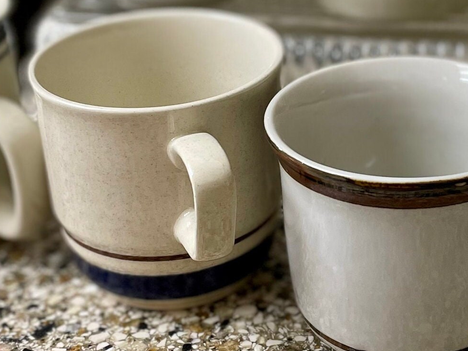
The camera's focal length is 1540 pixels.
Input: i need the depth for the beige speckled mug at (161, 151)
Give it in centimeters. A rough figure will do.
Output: around 49 centimeters
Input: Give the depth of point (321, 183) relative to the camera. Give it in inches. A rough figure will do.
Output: around 18 inches
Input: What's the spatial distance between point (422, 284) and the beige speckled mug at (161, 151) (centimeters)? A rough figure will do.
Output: around 9 centimeters
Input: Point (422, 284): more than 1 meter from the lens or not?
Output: nope
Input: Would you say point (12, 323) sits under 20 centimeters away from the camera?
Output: nope
